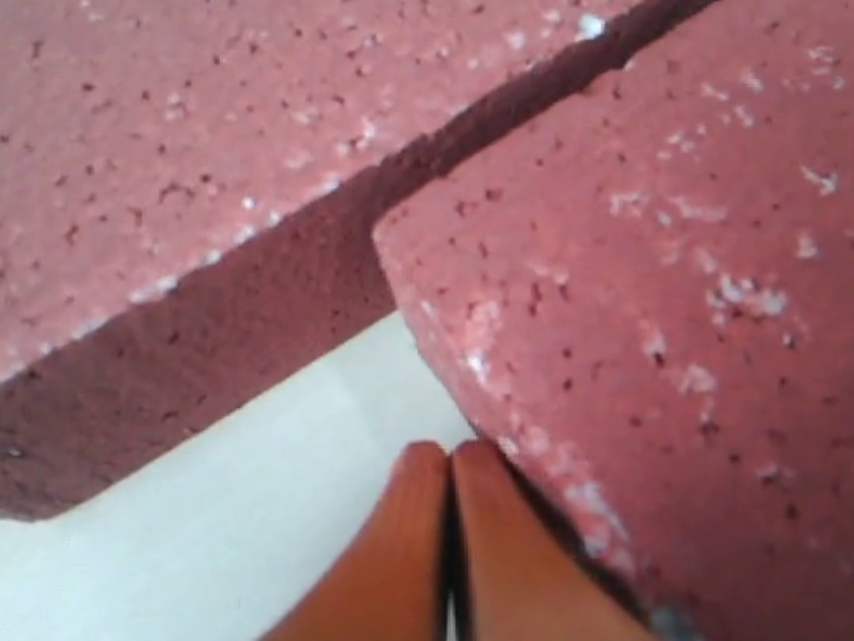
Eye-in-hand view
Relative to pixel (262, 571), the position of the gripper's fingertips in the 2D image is higher.
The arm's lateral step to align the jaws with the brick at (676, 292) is 0.028 meters to the right.
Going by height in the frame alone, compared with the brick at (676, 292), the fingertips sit lower.
